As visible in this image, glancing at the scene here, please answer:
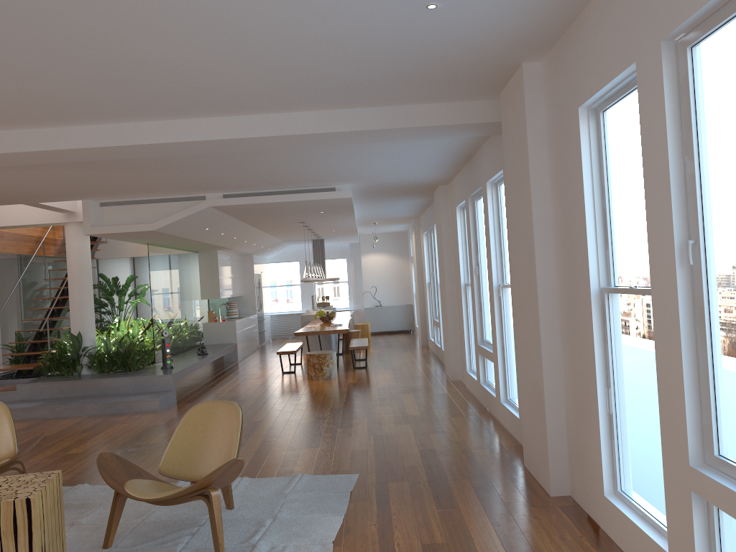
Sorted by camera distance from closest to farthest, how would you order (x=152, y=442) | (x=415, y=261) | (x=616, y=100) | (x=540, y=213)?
(x=616, y=100), (x=540, y=213), (x=152, y=442), (x=415, y=261)

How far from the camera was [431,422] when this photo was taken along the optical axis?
6.39 metres

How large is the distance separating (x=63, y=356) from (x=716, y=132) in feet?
29.4

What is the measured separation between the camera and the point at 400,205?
10997 mm

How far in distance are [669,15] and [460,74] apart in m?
1.94

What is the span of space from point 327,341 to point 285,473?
26.7 feet

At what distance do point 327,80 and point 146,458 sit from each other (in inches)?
145

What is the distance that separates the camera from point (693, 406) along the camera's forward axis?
8.23 feet

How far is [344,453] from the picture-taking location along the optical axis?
545 centimetres

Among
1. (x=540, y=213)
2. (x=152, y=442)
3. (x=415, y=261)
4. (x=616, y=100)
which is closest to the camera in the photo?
(x=616, y=100)

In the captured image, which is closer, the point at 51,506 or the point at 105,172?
the point at 51,506

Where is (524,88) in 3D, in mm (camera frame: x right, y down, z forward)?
(1008, -1212, 4110)

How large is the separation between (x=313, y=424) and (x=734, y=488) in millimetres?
4855

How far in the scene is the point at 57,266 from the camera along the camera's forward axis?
1207 cm

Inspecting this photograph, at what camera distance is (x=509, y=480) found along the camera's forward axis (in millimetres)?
4462

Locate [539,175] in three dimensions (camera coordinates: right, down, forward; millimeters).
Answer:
(1104, -650, 4106)

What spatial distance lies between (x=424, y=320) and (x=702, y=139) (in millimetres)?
11238

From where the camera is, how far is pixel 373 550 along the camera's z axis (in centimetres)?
346

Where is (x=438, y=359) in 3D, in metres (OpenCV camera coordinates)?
(1.22, 1.46, 11.12)

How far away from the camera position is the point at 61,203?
28.5ft

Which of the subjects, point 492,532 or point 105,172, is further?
point 105,172

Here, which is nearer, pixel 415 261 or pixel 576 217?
pixel 576 217

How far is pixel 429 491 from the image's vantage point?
4.34 metres
